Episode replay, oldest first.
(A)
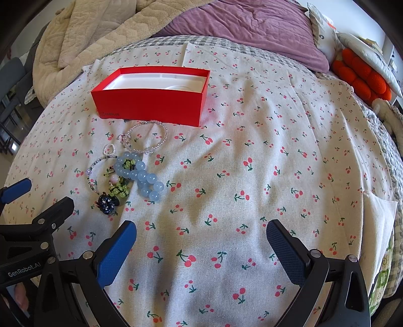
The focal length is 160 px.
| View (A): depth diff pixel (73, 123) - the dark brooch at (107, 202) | 7.0 cm |
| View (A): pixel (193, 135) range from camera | 20.6 cm |
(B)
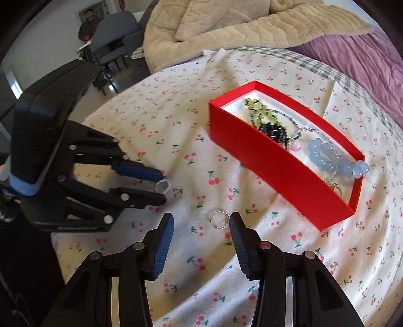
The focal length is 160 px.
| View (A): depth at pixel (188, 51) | 30.9 cm |
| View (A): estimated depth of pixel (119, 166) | 17.5 cm |
